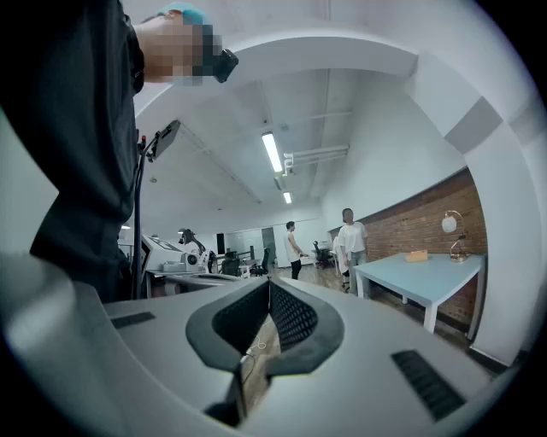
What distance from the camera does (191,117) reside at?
1706mm

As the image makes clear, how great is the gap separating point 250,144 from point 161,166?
7.621 ft

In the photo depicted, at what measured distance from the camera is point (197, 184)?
148.87 inches

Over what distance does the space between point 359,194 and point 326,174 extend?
5.857 ft

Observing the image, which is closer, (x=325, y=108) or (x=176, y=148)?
(x=325, y=108)

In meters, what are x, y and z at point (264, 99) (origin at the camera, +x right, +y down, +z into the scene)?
(-0.082, -1.733, 1.562)

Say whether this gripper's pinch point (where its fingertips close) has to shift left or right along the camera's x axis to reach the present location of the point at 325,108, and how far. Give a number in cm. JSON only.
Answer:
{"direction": "right", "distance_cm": 92.2}

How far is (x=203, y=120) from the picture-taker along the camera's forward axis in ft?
6.04

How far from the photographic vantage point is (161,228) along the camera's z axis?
187.02 inches

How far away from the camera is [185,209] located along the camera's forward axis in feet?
16.64

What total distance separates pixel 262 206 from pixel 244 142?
3.60 m

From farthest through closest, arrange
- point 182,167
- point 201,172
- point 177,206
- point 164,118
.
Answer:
point 177,206 → point 201,172 → point 182,167 → point 164,118

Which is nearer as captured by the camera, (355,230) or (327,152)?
(355,230)

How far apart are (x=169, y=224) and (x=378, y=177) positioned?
7.00 m

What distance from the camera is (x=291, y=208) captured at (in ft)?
18.86

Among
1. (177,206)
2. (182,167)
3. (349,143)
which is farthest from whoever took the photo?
(177,206)

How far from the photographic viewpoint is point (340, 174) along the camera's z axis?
2.90m

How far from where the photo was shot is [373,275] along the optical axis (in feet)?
3.14

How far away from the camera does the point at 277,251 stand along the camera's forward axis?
18.482 ft

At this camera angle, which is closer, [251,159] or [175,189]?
[251,159]

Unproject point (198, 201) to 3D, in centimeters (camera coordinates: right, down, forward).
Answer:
(-289.3, -50.5, 484.4)

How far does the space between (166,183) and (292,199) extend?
4.79m

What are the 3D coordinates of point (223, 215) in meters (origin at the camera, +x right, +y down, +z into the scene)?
(-2.113, 0.056, 5.671)

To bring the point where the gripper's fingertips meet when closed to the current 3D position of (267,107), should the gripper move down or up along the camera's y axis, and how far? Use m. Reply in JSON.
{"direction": "up", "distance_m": 1.745}

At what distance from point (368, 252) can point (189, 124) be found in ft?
14.20

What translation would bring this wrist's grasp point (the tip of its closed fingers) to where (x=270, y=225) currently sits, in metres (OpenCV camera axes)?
(0.029, 0.459, 5.606)

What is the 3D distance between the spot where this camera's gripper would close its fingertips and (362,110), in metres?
2.44
